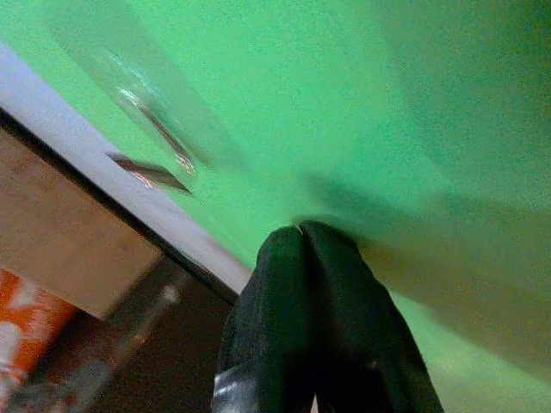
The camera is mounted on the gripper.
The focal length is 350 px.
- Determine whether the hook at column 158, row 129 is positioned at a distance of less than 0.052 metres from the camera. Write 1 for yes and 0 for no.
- 0
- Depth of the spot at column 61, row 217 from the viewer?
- 0.553 metres
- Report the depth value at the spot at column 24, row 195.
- 0.522 metres
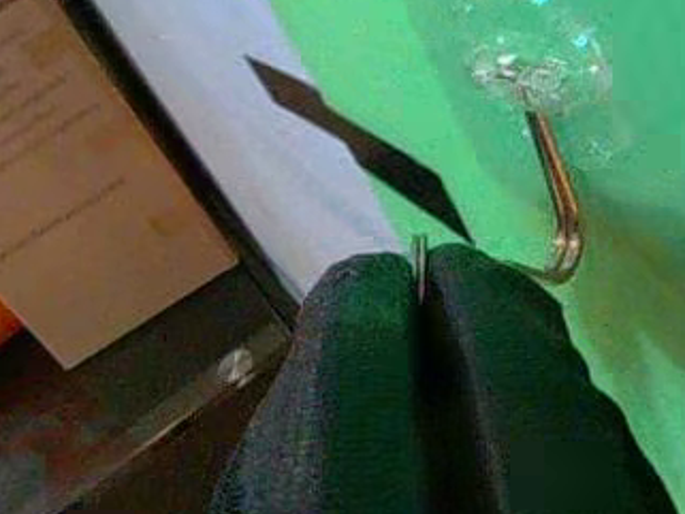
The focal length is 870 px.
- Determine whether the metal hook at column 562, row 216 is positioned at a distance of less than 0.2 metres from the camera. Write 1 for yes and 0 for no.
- 1
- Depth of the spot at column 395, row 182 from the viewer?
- 0.174 metres
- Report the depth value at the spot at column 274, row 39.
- 0.197 metres
